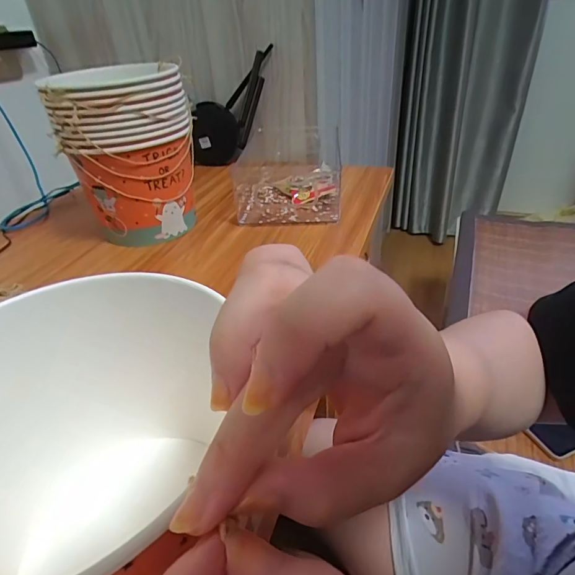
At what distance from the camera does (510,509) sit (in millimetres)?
417

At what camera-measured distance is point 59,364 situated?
230 millimetres

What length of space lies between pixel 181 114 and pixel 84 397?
14.85 inches

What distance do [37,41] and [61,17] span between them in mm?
75

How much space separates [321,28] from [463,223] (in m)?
0.855

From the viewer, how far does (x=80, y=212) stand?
2.295 feet

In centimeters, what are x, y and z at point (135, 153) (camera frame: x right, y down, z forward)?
(-17.6, -15.5, 47.2)

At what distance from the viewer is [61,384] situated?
23.1 cm

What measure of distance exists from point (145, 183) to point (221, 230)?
0.123 m

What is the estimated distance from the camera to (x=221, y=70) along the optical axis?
0.738 metres

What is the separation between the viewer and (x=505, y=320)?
34.3 cm

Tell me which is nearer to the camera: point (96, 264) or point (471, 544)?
point (471, 544)

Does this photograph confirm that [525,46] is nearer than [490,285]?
No

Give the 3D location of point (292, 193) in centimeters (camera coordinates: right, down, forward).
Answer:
(0.7, -14.4, 62.3)

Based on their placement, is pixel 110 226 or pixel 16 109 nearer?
pixel 110 226

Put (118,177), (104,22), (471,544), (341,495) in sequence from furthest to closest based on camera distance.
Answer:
(104,22) → (118,177) → (471,544) → (341,495)

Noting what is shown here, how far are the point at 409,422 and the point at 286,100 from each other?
68.0 cm

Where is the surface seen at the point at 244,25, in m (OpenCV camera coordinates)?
(-0.071, -0.430, 0.670)

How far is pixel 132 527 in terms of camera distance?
0.768 feet

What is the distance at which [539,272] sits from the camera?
1.009 metres

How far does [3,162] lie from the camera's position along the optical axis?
31.79 inches

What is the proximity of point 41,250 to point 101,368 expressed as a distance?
39.8cm

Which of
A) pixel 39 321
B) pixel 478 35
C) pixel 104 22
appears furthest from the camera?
pixel 478 35
